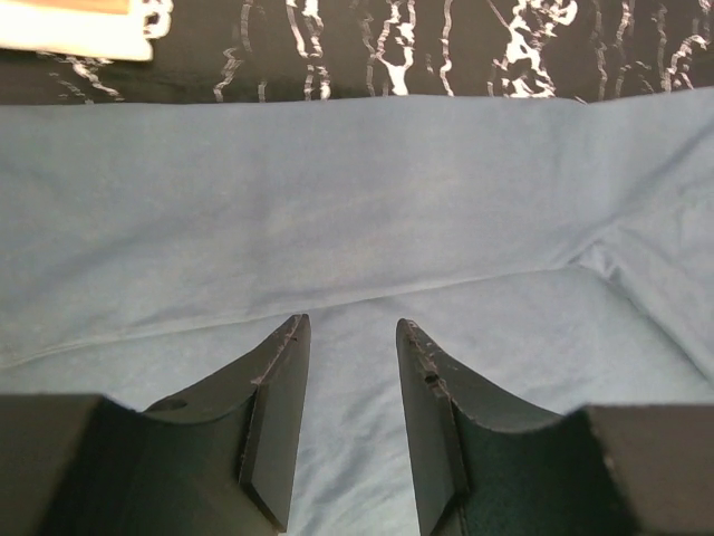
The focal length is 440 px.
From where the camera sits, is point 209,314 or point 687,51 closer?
point 209,314

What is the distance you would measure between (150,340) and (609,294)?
35.1 centimetres

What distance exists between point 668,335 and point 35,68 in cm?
50.7

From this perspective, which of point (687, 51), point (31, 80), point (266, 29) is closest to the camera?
point (31, 80)

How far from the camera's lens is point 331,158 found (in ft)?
0.918

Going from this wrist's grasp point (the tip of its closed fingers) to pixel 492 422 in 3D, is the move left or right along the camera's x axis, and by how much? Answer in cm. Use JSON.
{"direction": "right", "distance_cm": 2.2}

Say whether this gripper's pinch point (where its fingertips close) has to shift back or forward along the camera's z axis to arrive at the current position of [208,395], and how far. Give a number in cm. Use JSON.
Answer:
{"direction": "back", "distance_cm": 7.1}

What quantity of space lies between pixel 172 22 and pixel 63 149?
9.3cm

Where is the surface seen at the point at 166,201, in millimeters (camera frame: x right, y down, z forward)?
(-112, -41, 253)

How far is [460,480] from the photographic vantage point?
63 millimetres

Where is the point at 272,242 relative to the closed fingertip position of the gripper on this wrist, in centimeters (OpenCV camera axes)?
(-5.2, -3.8, 12.4)

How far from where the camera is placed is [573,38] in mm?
328

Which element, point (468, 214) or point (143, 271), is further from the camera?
point (468, 214)

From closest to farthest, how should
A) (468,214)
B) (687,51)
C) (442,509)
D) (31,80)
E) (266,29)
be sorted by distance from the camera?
(442,509), (31,80), (266,29), (468,214), (687,51)

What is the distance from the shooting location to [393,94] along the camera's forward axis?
28.8cm

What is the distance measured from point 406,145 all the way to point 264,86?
0.099 metres

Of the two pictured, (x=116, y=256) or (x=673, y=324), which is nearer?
(x=116, y=256)

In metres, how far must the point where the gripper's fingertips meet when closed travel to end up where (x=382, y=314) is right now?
0.153

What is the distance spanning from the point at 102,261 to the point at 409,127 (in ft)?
0.683

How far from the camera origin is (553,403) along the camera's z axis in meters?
0.356

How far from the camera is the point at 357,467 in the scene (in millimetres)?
305

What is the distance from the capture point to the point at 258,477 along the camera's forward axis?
74mm

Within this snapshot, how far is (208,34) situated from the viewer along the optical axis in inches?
9.86

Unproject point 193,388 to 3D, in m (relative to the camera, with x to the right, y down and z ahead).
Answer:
(-0.032, 0.023, 0.084)

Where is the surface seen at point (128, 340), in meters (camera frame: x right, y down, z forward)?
(-0.135, 0.040, 0.254)

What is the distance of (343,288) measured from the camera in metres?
0.290

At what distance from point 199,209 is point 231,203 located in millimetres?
19
